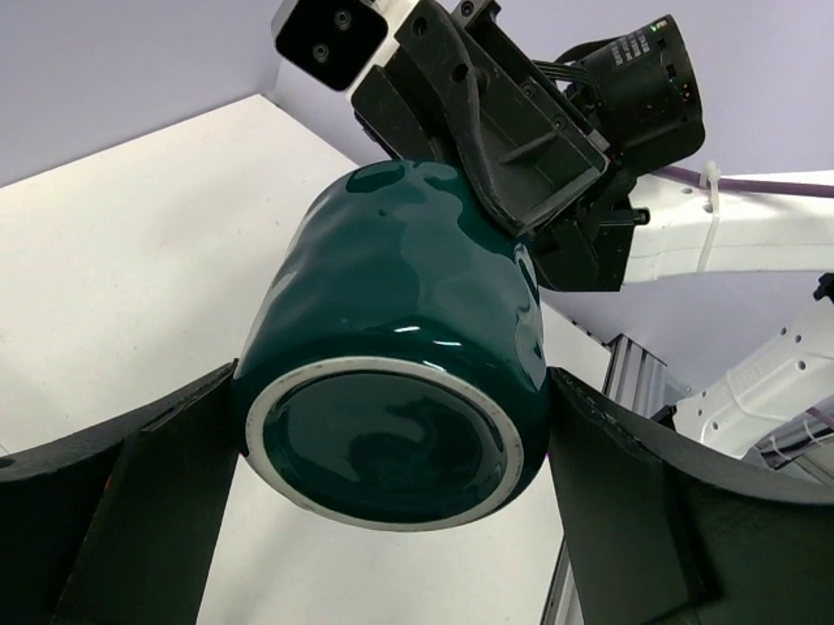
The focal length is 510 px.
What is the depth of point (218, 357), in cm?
51.1
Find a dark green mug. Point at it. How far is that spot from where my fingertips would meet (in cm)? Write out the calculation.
Where the fingertips would meet: at (394, 376), depth ≈ 14.9 cm
Dark green mug: at (388, 389), depth ≈ 11.2 cm
Forward = object depth - fingertip depth = 11.2 - 14.9 = -3.7 cm
Right of the fingertips ≈ 0.0 cm
Down from the fingertips ≈ -0.1 cm
Total distance = √(forward² + right² + down²) = √((-3.7)² + 0.0² + (-0.1)²) = 3.7 cm
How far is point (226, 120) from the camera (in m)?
0.737
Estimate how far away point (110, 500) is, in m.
0.081
